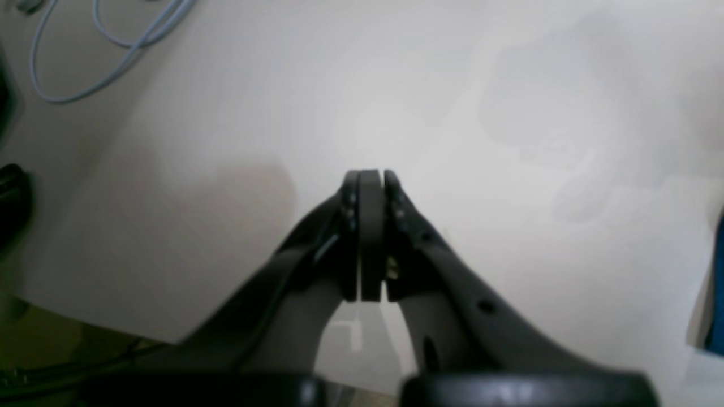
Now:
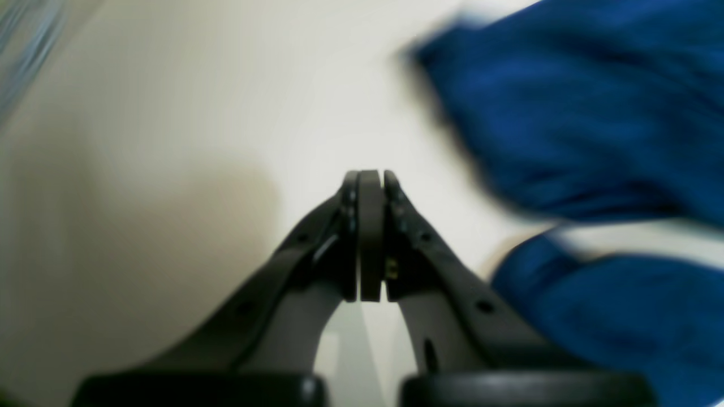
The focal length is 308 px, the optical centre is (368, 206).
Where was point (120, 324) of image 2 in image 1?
hidden
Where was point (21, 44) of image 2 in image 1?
out of view
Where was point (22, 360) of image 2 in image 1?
[234, 262]
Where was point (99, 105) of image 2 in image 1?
[285, 25]
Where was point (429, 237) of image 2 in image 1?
on the gripper
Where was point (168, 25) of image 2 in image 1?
out of view
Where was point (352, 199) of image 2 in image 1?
on the gripper
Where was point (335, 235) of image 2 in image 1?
on the gripper
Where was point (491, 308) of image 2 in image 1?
on the gripper
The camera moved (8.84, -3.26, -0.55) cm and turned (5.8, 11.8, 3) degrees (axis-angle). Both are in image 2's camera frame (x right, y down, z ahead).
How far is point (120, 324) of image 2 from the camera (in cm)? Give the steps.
Same point in image 1: hidden, so can't triangulate
Depth by eye ≈ 18.2 cm
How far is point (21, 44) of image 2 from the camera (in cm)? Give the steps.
Same point in image 1: out of view, so can't triangulate
Depth by eye ≈ 25.9 cm
